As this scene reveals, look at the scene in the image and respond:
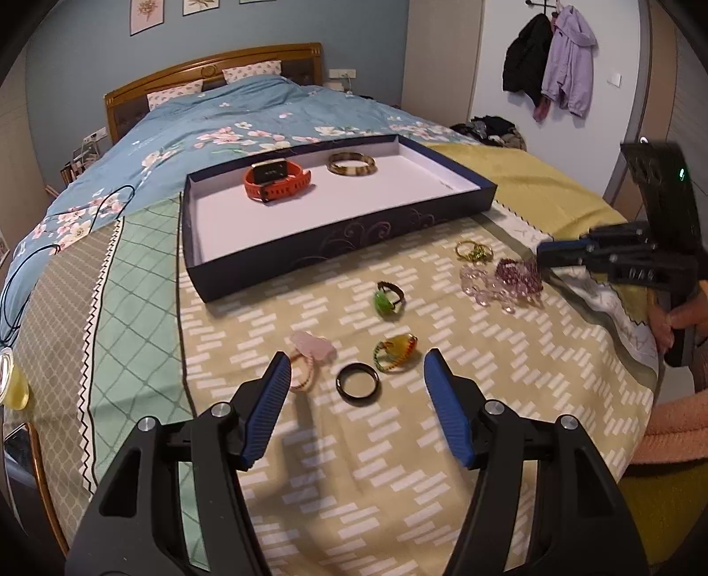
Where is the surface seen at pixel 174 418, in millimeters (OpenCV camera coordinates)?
(-98, 71, 109)

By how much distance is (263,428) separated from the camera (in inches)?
3.06

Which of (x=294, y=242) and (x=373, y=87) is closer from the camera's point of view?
(x=294, y=242)

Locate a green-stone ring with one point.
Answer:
(386, 300)

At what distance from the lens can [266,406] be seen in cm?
8.3

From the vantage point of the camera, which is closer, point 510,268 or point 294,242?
point 294,242

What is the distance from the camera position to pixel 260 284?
0.597 ft

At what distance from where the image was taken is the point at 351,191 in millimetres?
279

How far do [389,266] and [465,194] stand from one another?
0.367 feet

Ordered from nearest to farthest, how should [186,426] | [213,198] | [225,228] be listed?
1. [186,426]
2. [225,228]
3. [213,198]

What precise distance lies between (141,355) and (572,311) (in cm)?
32.3

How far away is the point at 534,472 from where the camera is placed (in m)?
0.094

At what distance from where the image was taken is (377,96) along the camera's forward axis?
2184mm

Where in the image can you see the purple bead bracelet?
(518, 277)

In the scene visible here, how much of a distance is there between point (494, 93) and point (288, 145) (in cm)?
173.3

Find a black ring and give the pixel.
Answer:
[357, 383]

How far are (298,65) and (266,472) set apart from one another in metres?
2.399

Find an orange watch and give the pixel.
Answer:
(277,180)

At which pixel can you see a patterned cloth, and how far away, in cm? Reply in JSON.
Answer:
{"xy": [398, 443], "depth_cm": 11.4}

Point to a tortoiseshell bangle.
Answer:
(352, 163)

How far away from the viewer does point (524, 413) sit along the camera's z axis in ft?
0.397

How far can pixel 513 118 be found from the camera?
4.459 feet

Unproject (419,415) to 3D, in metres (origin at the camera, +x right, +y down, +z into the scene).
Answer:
(0.031, 0.066, 0.124)
